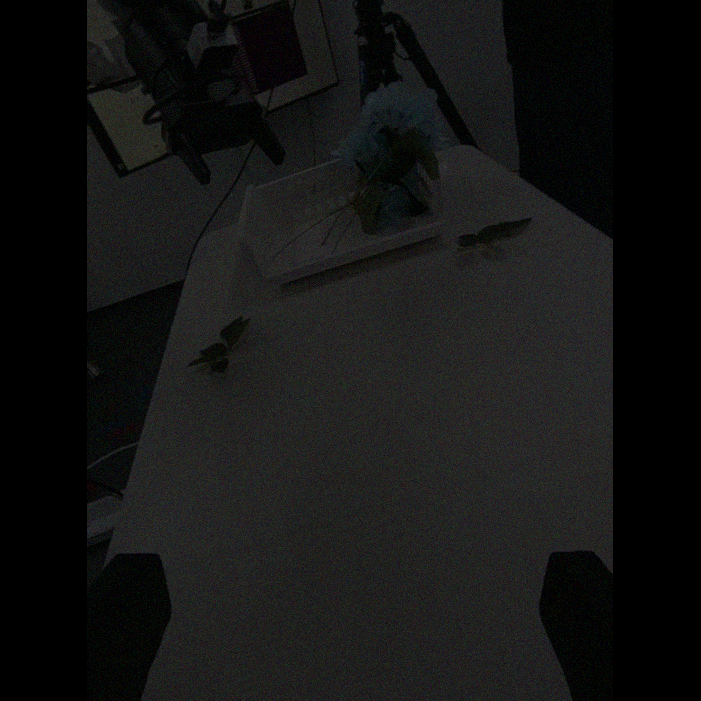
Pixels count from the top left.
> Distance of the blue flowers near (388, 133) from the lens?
76.5 cm.
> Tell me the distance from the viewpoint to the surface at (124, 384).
209.6 cm.
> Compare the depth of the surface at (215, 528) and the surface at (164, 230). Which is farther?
The surface at (164, 230).
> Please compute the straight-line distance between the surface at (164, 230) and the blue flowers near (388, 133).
207.8 cm.
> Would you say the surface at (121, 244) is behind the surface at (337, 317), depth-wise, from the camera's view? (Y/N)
Y.
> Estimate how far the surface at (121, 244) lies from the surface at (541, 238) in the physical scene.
249.1 cm.
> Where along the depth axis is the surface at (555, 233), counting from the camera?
67.2 cm.
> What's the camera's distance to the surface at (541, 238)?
67.5 cm.
